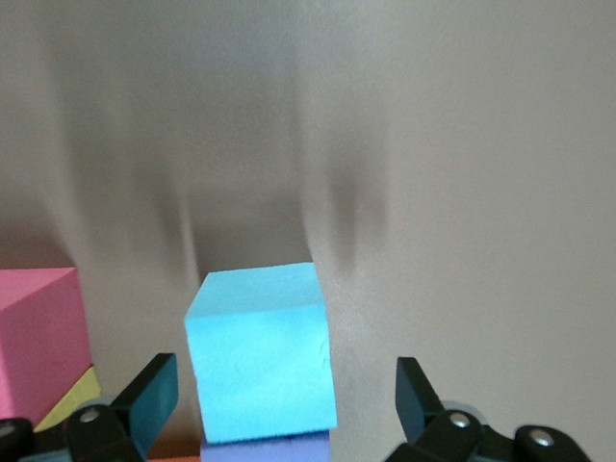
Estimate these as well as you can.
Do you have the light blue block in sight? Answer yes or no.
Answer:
yes
